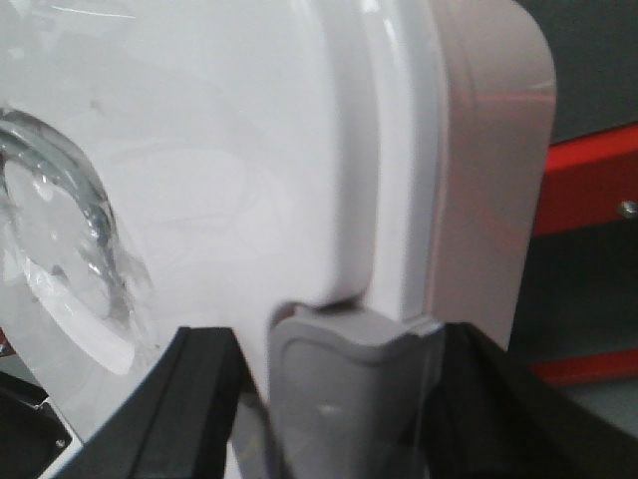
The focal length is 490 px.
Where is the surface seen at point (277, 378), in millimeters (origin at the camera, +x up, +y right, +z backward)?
(-33, -9, -104)

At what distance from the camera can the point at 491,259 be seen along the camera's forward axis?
0.350 ft

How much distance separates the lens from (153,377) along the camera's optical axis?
88 mm

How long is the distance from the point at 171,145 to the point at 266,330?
0.048m

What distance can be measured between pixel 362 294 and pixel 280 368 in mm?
24

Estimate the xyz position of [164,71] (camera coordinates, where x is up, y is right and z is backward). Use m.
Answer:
(0.033, -0.033, -0.107)

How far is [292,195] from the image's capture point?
9.4cm

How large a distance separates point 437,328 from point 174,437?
0.050 metres

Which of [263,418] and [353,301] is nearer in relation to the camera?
[353,301]

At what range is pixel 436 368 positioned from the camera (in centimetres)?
9.4

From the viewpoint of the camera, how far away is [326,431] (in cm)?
9.7

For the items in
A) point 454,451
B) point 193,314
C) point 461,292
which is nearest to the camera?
point 454,451

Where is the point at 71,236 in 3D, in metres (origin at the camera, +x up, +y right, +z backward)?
(-0.005, -0.090, -0.181)

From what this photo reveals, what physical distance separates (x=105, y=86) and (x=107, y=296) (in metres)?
0.089

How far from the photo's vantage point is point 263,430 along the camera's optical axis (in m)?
0.118

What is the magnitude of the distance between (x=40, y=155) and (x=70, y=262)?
46 millimetres

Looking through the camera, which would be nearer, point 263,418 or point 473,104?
point 473,104

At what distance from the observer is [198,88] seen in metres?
0.102

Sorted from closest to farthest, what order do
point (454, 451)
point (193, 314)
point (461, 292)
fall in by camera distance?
point (454, 451) < point (461, 292) < point (193, 314)

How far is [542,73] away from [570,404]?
0.062 metres

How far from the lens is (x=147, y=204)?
132 mm

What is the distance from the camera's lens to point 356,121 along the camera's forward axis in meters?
0.081
